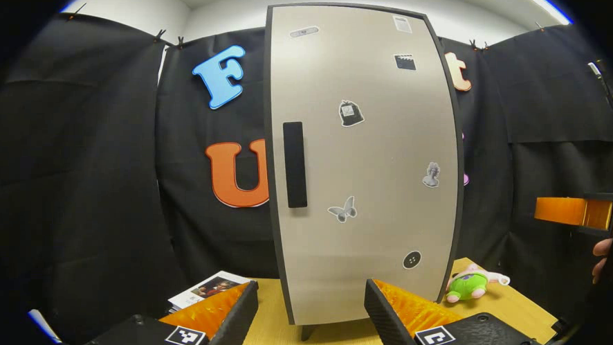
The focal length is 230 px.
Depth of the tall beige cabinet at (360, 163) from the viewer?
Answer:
377 mm
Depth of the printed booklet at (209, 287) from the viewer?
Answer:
567 mm
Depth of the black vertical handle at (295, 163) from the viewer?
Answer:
372 mm
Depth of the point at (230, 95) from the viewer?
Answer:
885 mm
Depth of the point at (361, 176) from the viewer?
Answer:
378 mm
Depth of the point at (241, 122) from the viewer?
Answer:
882 mm
